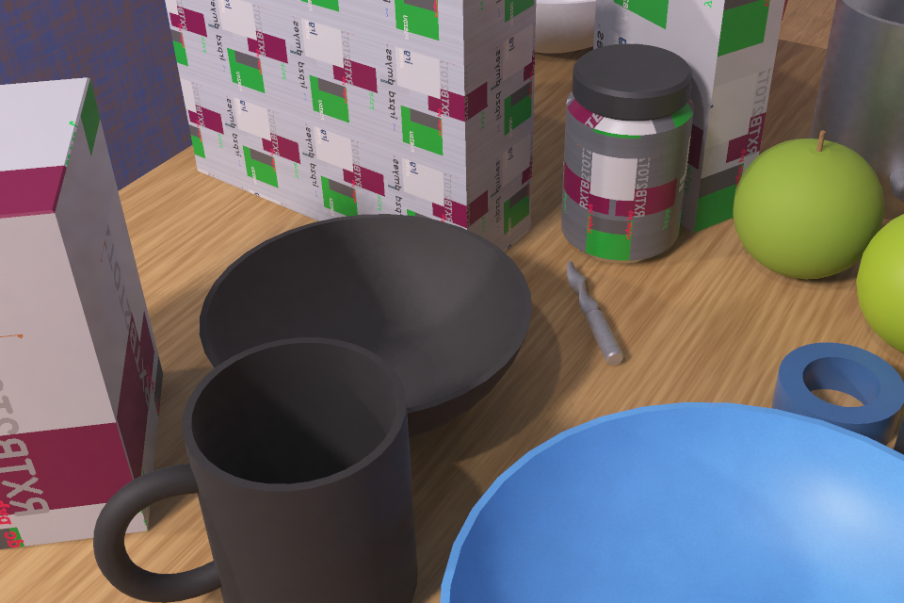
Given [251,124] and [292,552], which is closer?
[292,552]

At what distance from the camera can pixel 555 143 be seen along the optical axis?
2.202 feet

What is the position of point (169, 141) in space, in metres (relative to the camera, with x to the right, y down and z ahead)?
(-0.270, -0.152, 1.042)

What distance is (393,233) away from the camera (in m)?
0.53

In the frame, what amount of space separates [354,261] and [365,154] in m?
0.06

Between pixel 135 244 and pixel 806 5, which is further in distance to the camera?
pixel 806 5

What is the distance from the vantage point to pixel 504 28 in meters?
0.50

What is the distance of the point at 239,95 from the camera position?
59.2 cm

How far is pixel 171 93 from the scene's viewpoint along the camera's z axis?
102.6 centimetres

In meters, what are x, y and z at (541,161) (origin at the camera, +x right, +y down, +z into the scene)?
(0.054, -0.084, 0.655)

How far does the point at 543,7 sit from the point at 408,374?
318 millimetres

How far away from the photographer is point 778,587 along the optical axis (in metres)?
0.40

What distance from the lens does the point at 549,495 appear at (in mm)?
403

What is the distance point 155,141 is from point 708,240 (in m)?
0.62

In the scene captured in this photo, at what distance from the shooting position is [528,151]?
22.13 inches

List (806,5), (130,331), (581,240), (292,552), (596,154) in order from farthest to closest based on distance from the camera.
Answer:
(806,5) > (581,240) > (596,154) > (130,331) > (292,552)

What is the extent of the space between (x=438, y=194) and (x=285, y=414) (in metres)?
0.17
